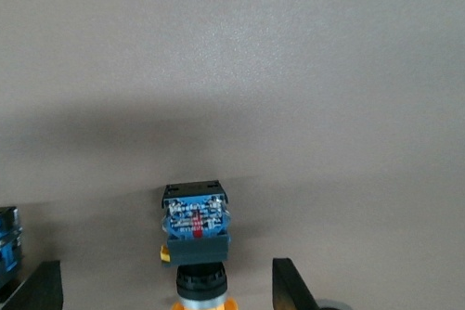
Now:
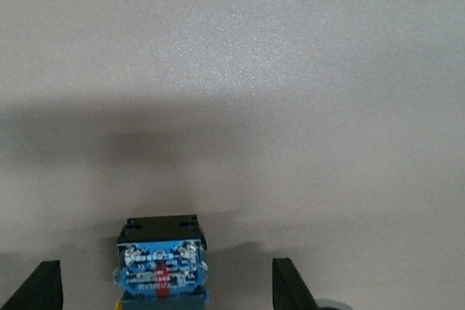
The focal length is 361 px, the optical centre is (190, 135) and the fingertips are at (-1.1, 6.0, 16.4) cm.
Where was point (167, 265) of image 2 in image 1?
[200, 213]
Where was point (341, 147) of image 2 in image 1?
[327, 124]
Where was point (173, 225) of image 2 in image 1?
[202, 186]
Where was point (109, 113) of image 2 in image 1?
[150, 105]
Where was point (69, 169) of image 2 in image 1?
[121, 147]
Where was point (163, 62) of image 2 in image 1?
[189, 65]
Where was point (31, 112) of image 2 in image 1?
[91, 107]
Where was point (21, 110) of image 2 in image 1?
[84, 106]
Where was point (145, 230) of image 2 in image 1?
[182, 191]
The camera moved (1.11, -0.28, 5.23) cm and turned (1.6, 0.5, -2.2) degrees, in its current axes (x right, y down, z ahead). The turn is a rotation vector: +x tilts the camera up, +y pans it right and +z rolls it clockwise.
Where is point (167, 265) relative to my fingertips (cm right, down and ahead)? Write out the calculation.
Same point in image 1: (200, 213)
Lens distortion: small
Corrected for the turn = (200, 213) rotated by (-1.6, -0.5, 2.2) degrees = (194, 224)
Parallax in y = 224 − 265 = -41 px
Pixels from centre = 224 − 135 = 89 px
Depth = (focal length × move down − pixels from centre × move ahead) ÷ parallax = (361 × (-0.28) − 89 × 5.23) ÷ (-41) = (-101.08 − 465.47) ÷ (-41) = -566.55 ÷ (-41) = 13.8 cm
Right of the camera = (x − centre x) × depth ÷ focal length = (167 − 190) × 13.8 ÷ 361 = -0.9 cm
Down from the camera = (y − centre y) × depth ÷ focal length = (265 − 135) × 13.8 ÷ 361 = 5.0 cm
From the fingertips = (right, down, depth) − fingertips = (-0.9, 5.0, 13.8) − (-1.1, 6.0, 16.4) = (0.2, -1.0, -2.6) cm
Would closing now pinch that exact spot? maybe
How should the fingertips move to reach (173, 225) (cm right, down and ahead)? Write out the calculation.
Same point in image 1: (202, 186)
Lens distortion: small
Corrected for the turn = (202, 186) rotated by (-1.6, -0.5, 2.2) degrees = (197, 197)
Parallax in y = 197 − 225 = -28 px
Pixels from centre = 197 − 135 = 62 px
Depth = (focal length × move down − pixels from centre × move ahead) ÷ parallax = (361 × (-0.28) − 62 × 5.23) ÷ (-28) = (-101.08 − 324.26) ÷ (-28) = -425.34 ÷ (-28) = 15.2 cm
Right of the camera = (x − centre x) × depth ÷ focal length = (173 − 190) × 15.2 ÷ 361 = -0.7 cm
Down from the camera = (y − centre y) × depth ÷ focal length = (225 − 135) × 15.2 ÷ 361 = 3.8 cm
From the fingertips = (right, down, depth) − fingertips = (-0.7, 3.8, 15.2) − (-1.1, 6.0, 16.4) = (0.4, -2.2, -1.2) cm
Would closing now pinch that exact spot? no
